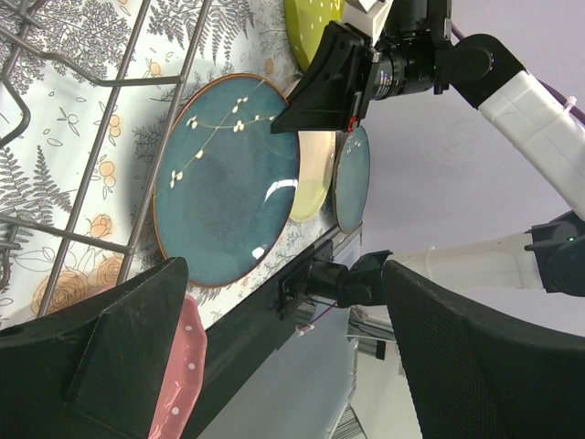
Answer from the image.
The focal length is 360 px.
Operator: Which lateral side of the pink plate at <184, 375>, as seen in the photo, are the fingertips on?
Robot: right
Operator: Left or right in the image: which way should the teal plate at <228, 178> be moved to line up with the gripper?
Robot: right
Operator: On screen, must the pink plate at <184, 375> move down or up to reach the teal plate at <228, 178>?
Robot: up
